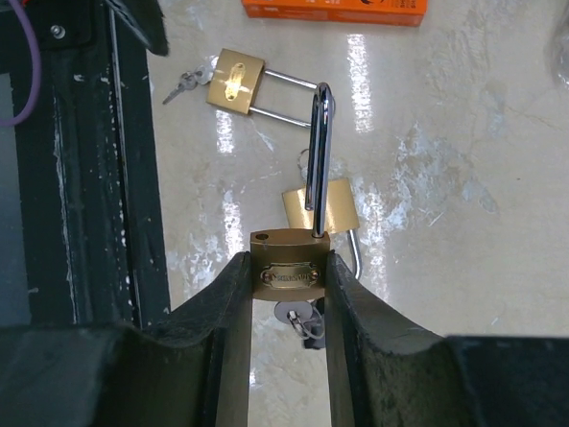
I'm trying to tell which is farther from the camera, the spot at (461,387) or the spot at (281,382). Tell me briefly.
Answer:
That's the spot at (281,382).
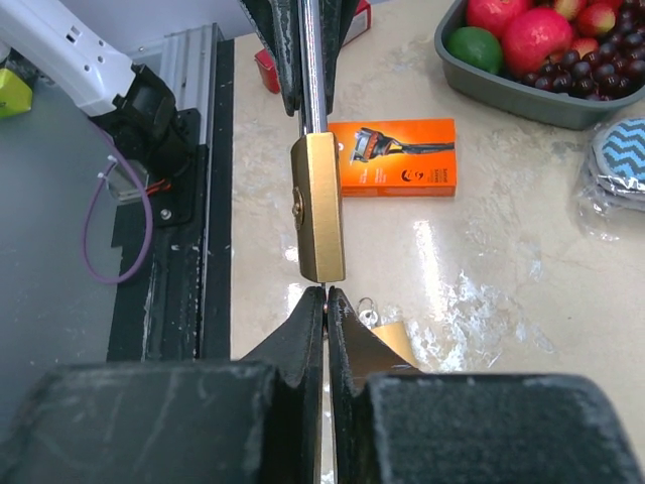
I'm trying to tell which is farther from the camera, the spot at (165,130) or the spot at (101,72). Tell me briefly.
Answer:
That's the spot at (165,130).
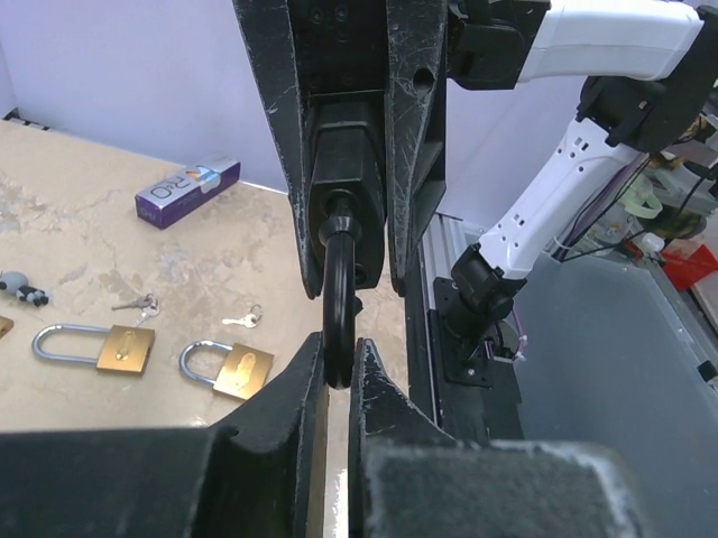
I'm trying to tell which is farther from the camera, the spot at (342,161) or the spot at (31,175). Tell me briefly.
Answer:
That's the spot at (31,175).
